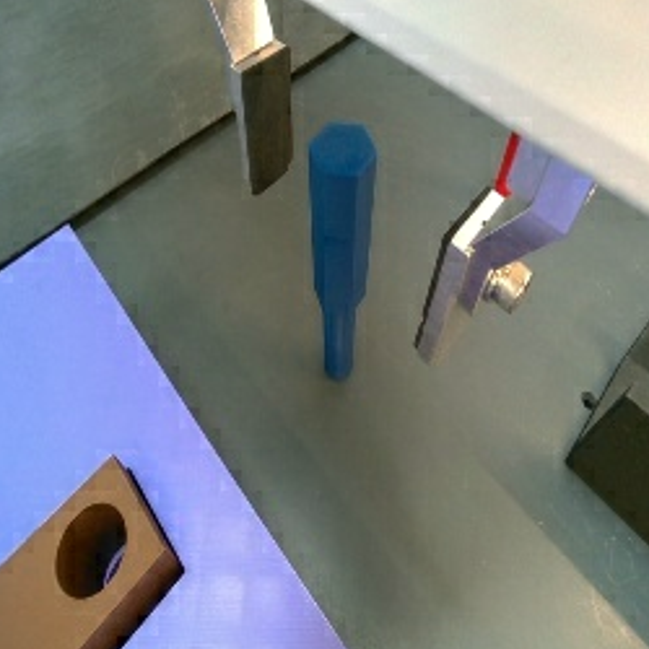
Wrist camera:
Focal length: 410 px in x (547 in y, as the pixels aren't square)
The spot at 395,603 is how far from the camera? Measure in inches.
6.4
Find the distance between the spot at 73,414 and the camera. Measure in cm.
14.1
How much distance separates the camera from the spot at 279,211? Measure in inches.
10.4
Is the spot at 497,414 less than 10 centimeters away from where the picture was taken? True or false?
false
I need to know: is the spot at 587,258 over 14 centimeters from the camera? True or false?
true
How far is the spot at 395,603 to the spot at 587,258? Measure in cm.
19.1
